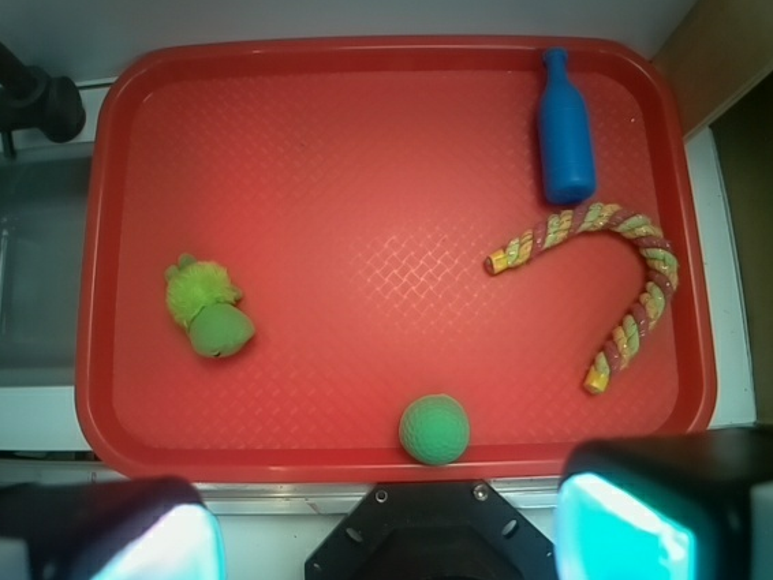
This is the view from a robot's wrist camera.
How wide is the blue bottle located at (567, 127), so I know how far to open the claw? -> I'd put it at 0.033 m.
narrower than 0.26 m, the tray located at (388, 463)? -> no
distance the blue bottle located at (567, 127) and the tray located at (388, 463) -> About 0.239 m.
